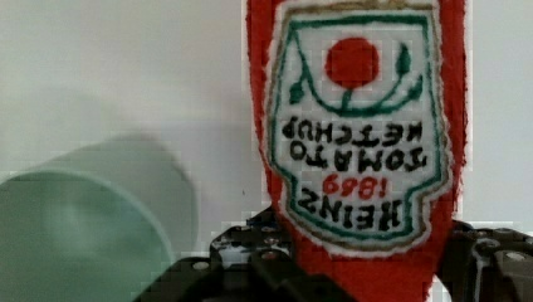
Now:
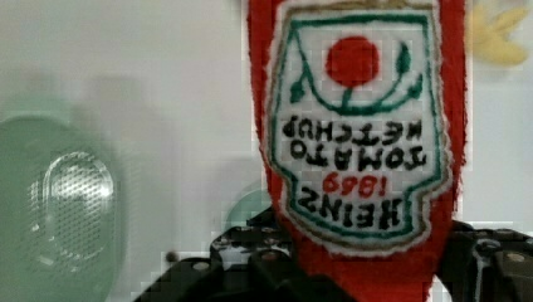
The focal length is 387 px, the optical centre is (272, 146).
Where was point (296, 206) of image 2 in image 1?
moved
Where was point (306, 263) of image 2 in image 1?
moved
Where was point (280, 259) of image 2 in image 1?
on the gripper
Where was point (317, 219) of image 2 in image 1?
moved
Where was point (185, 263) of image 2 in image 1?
on the gripper
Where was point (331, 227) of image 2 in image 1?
moved
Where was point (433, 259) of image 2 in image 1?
on the gripper
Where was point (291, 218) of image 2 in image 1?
moved
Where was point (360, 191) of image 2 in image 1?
moved
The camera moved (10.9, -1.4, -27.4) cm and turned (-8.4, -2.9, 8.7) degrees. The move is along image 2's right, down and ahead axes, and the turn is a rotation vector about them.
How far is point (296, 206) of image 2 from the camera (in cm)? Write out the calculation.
In image 1: it moved, so can't triangulate
Depth by eye ~ 13.2 cm
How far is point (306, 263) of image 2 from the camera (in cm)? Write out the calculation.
In image 1: it moved, so can't triangulate
Depth by eye ~ 13.4 cm
